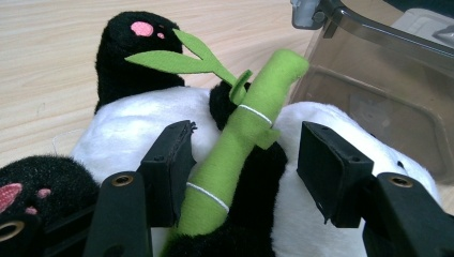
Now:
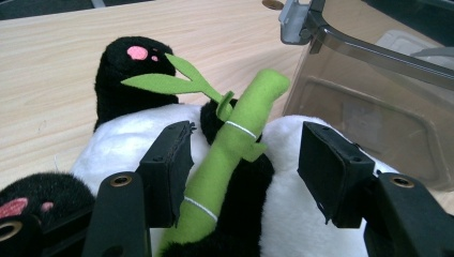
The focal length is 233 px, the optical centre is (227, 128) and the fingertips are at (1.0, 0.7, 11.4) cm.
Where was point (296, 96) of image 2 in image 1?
[303, 86]
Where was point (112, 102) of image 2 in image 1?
[115, 82]
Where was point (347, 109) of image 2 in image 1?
[354, 101]
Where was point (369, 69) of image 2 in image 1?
[383, 56]
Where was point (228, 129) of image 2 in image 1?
[242, 113]
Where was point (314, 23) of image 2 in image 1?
[330, 4]
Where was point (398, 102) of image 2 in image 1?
[406, 95]
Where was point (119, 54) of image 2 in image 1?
[122, 29]
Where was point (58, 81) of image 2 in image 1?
[58, 63]
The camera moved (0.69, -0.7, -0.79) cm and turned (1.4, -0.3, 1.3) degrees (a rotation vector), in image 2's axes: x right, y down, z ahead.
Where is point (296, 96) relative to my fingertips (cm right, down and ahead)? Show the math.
In image 1: (303, 86)
Lens distortion: small
Corrected for the turn = (303, 86) rotated by (-1.4, 0.3, -1.3) degrees = (303, 90)
Disparity in x = 303 - 296 = 7 px, too small to triangulate
Depth by eye ≈ 22.8 cm
Right of the camera = (x - centre x) × depth / focal length = (296 - 227) × 22.8 / 233 = 6.8 cm
Down from the camera = (y - centre y) × depth / focal length = (96 - 128) × 22.8 / 233 = -3.1 cm
Offset = (right, down, depth) - fingertips = (6.8, -3.1, 22.8) - (1.0, 0.7, 11.4) = (5.8, -3.8, 11.4) cm
Would closing now pinch that exact spot? no
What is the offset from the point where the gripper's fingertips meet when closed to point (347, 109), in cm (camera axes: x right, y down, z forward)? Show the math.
In image 1: (354, 101)
Lens distortion: small
Corrected for the turn = (354, 101) rotated by (-1.4, 0.3, -1.3) degrees = (355, 104)
Disparity in x = 355 - 347 = 8 px, too small to triangulate
Depth by eye ≈ 20.8 cm
Right of the camera = (x - centre x) × depth / focal length = (347 - 227) × 20.8 / 233 = 10.7 cm
Down from the camera = (y - centre y) × depth / focal length = (109 - 128) × 20.8 / 233 = -1.7 cm
Offset = (right, down, depth) - fingertips = (10.7, -1.7, 20.8) - (1.0, 0.7, 11.4) = (9.7, -2.4, 9.4) cm
Would closing now pinch that exact spot? no
